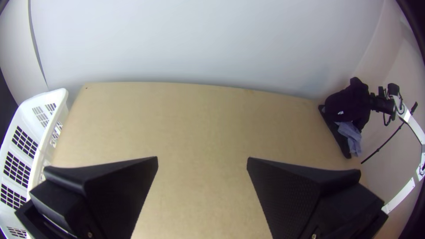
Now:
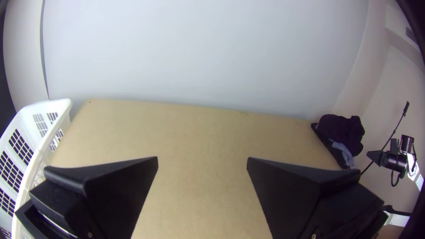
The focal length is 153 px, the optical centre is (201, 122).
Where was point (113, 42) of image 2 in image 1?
[107, 23]
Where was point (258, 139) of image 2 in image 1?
[262, 123]
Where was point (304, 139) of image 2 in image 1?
[310, 123]
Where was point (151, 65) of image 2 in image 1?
[149, 43]
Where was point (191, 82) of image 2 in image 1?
[193, 58]
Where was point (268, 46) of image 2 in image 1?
[277, 23]
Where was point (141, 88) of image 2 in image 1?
[140, 67]
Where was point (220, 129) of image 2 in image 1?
[223, 112]
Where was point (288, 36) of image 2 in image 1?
[299, 14]
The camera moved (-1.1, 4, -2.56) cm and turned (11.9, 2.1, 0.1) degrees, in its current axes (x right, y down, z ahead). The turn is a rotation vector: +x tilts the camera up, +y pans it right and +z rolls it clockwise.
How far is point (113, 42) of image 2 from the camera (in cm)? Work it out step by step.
In image 1: (107, 23)
Lens distortion: too large to triangulate
Estimated depth ≈ 43.6 cm
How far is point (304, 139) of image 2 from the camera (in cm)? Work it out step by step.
In image 1: (310, 123)
Lens distortion: too large to triangulate
Estimated depth ≈ 54.7 cm
